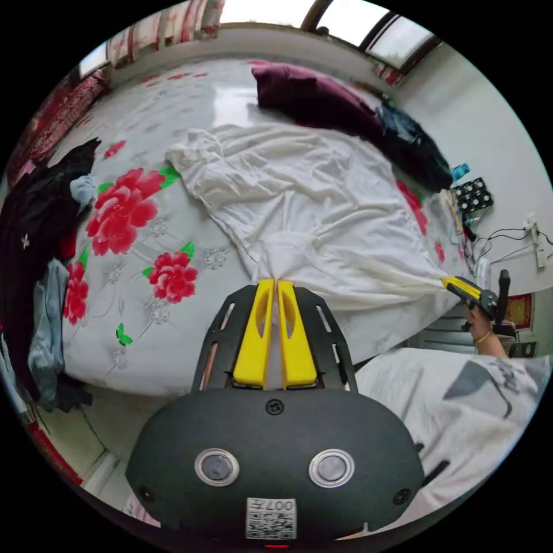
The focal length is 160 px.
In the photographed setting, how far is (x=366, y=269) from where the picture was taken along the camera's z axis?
0.342m

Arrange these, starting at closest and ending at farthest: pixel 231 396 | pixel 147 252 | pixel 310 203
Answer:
pixel 231 396, pixel 147 252, pixel 310 203

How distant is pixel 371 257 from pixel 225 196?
356 millimetres

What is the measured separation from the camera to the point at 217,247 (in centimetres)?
27.8

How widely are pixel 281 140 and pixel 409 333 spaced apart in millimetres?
674

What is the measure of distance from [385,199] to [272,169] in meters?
0.372

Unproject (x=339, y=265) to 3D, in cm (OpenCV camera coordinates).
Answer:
(12.4, -3.3, 32.0)

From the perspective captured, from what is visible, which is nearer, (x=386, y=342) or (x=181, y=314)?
(x=181, y=314)

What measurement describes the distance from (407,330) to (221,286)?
49.6 cm

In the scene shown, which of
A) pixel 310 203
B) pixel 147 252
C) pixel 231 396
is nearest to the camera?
pixel 231 396

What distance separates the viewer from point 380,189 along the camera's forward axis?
0.422 m

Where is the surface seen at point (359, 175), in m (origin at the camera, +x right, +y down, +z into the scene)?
(0.249, -0.330, 0.406)

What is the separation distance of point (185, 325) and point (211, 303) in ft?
0.198

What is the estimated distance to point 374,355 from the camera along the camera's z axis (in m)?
0.331

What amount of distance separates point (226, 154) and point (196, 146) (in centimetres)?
7.7

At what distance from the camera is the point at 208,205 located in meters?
0.283

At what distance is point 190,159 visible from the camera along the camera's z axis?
261 millimetres

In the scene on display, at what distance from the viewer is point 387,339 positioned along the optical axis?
0.340 m

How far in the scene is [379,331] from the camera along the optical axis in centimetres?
33.1

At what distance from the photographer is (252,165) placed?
0.321 metres

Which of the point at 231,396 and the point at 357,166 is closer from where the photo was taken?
the point at 231,396

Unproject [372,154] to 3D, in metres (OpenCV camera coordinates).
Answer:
(0.362, -0.494, 0.450)
